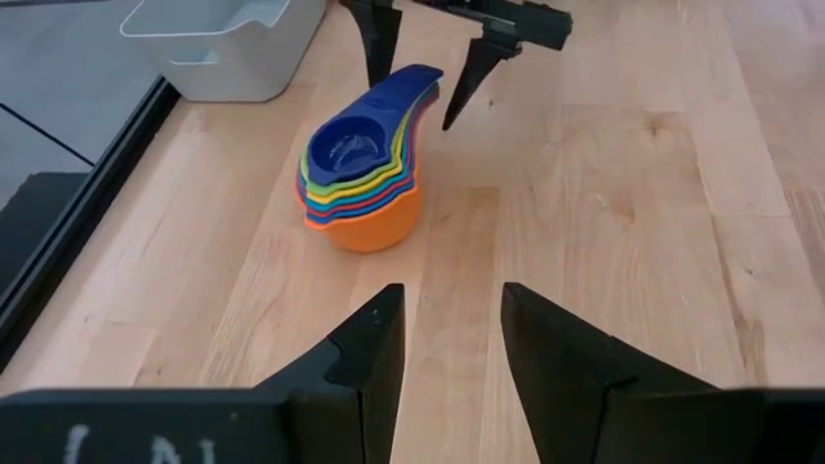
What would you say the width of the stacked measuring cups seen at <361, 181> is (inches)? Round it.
3 inches
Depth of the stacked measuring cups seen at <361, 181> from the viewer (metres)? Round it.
0.26 metres
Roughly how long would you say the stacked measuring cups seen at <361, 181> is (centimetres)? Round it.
12 centimetres
